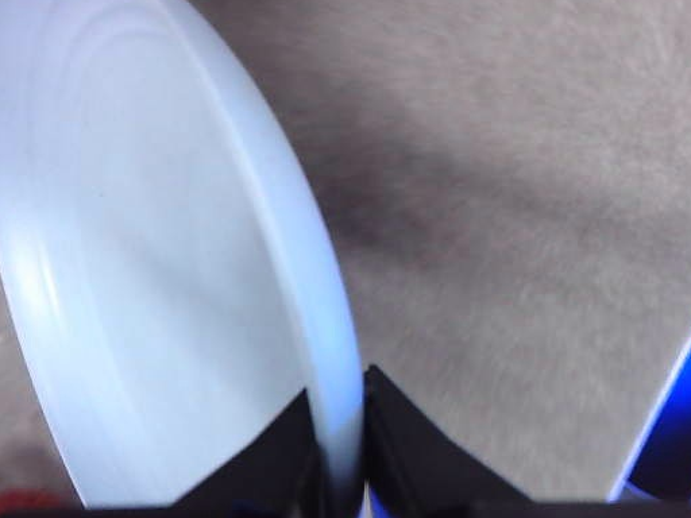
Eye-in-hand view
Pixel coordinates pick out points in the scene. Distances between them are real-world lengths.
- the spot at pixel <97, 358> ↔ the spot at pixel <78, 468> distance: 4.0 centimeters
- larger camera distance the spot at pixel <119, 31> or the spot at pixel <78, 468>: The spot at pixel <78, 468>
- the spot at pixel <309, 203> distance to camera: 10.3 centimeters
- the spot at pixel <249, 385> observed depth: 17.3 centimeters
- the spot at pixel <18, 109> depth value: 20.8 centimeters
